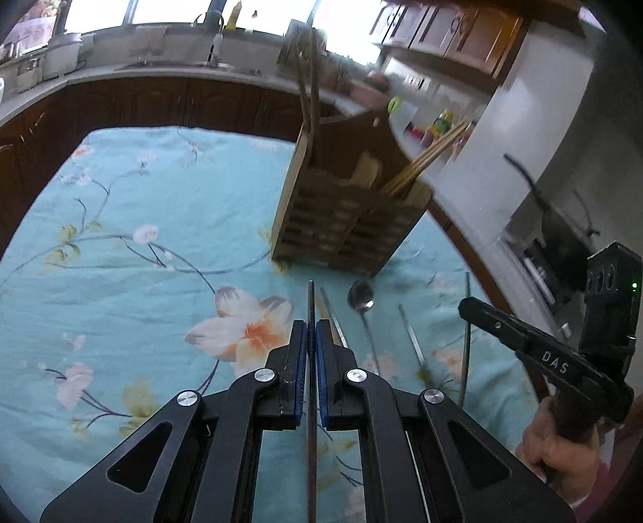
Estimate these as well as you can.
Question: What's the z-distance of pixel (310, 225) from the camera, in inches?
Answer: 9.8 inches

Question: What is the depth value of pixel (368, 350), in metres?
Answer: 0.242 metres

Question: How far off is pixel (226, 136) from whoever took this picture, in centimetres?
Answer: 44.4 centimetres

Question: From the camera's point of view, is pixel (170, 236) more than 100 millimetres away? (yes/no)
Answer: Yes

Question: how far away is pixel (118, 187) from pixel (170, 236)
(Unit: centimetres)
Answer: 13.5 centimetres

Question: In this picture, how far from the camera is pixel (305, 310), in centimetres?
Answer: 24.6 centimetres

